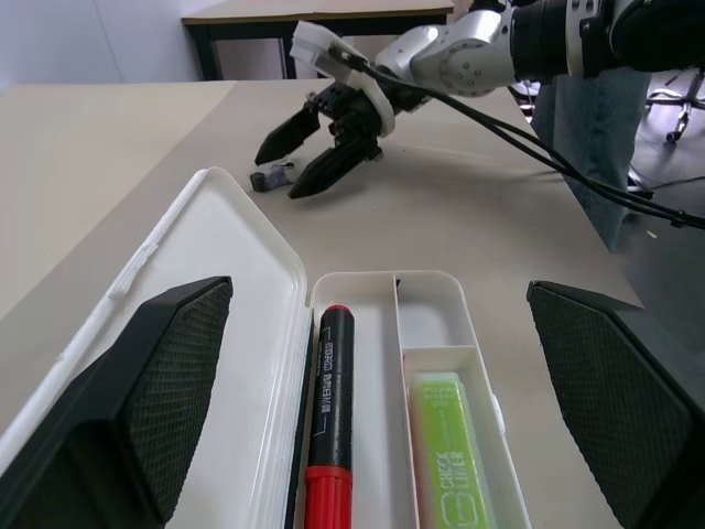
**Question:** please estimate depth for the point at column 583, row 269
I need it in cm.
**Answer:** Depth: 29.2 cm.

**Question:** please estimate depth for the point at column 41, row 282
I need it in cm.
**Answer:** Depth: 30.3 cm.

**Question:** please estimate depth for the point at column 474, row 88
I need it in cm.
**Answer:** Depth: 36.2 cm.

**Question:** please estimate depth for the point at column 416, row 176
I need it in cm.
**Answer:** Depth: 40.8 cm.

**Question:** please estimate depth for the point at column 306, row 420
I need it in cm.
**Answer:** Depth: 21.0 cm.

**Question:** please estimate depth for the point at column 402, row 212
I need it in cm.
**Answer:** Depth: 35.9 cm.

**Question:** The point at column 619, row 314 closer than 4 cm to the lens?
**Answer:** Nope.

